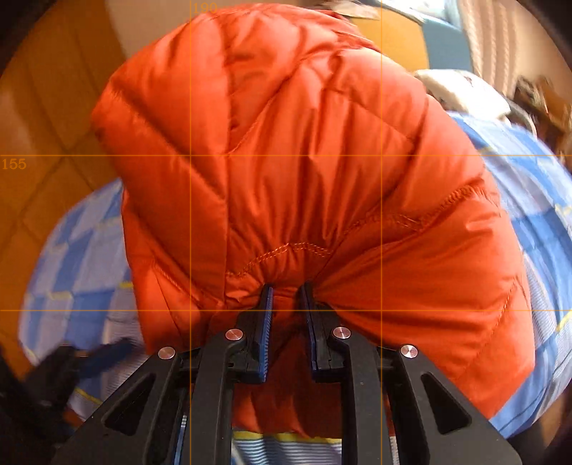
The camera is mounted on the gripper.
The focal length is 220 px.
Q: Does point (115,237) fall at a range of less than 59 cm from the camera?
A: yes
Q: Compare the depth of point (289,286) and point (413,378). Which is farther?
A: point (289,286)
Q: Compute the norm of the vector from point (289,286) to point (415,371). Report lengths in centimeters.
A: approx. 7.3 cm
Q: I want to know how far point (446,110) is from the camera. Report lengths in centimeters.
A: approx. 54.1 cm
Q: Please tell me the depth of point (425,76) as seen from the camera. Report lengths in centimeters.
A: approx. 54.8 cm
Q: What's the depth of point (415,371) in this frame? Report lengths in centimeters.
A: approx. 5.6 cm
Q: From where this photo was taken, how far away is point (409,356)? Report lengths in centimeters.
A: approx. 6.2 cm
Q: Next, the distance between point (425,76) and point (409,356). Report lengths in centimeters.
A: approx. 96.6 cm
